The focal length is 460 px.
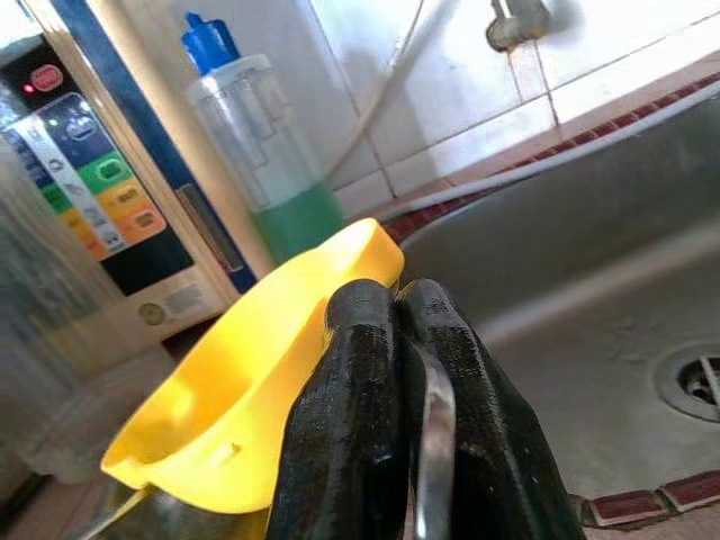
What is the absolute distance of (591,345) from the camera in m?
0.41

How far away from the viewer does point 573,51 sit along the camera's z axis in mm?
460

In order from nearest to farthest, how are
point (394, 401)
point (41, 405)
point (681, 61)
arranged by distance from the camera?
point (394, 401) → point (41, 405) → point (681, 61)

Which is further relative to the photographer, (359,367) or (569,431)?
(569,431)

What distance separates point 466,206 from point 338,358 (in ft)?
1.22

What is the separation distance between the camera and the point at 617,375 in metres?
0.37

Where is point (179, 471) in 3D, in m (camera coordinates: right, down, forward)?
(-0.048, 0.053, 0.116)

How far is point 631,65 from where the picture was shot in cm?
46.8

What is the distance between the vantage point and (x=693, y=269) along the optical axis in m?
0.43

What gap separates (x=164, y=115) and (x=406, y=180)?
0.27 meters

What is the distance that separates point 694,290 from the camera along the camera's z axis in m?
0.41

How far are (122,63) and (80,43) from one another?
0.081 feet

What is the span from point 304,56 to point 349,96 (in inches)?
2.29

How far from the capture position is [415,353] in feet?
0.23

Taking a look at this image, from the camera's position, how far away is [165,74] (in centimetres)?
28.7

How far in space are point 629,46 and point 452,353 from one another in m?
0.53

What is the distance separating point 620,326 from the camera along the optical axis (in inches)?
16.21

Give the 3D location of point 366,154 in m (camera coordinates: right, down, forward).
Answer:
(0.003, -0.123, 0.483)

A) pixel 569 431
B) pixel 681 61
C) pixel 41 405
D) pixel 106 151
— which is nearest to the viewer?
pixel 41 405

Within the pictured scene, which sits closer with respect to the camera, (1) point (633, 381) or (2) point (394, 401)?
(2) point (394, 401)

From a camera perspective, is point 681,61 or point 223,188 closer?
point 223,188

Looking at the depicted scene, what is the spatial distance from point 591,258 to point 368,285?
0.42 m

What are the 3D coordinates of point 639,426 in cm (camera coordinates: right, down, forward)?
(20.0, 11.4, 32.2)
